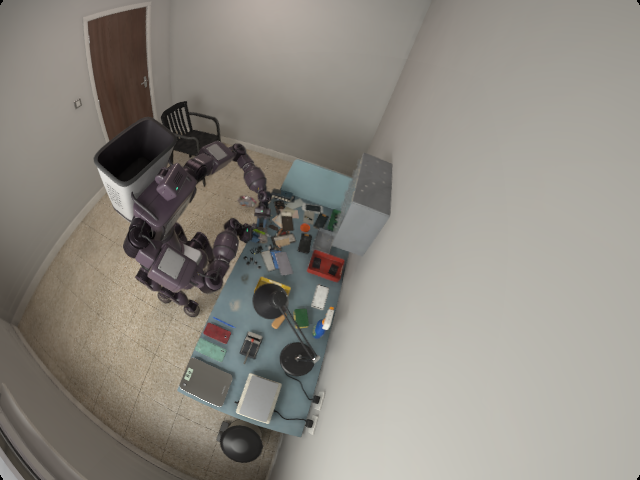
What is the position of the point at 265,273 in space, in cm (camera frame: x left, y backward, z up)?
(29.6, -127.0, -18.2)

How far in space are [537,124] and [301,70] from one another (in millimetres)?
2518

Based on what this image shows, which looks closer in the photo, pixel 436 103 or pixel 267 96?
pixel 436 103

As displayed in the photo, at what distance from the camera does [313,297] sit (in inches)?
49.39

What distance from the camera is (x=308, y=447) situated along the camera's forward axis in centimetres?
69.3

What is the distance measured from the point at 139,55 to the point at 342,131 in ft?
8.734

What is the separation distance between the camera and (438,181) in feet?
1.815

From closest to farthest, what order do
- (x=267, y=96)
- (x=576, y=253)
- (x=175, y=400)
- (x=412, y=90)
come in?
1. (x=576, y=253)
2. (x=412, y=90)
3. (x=175, y=400)
4. (x=267, y=96)

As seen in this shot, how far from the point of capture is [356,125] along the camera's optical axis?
2450mm

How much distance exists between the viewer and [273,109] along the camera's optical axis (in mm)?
2513

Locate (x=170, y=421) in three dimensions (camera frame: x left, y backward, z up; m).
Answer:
(1.078, -1.131, -1.308)

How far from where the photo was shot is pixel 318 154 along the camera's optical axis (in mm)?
2873

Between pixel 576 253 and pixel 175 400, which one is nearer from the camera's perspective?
pixel 576 253

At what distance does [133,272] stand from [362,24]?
3.114 meters

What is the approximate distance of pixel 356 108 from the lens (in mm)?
2293

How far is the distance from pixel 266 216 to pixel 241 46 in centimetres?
214.2

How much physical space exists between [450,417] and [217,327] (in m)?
1.056

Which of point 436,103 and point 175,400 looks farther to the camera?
point 175,400

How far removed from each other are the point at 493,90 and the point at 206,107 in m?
3.301

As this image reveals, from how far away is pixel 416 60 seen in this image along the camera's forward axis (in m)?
1.267

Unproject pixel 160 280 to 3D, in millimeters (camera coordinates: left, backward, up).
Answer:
(631, -792, -160)

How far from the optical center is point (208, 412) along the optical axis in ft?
4.163

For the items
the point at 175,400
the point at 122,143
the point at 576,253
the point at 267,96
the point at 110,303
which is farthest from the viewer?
the point at 267,96
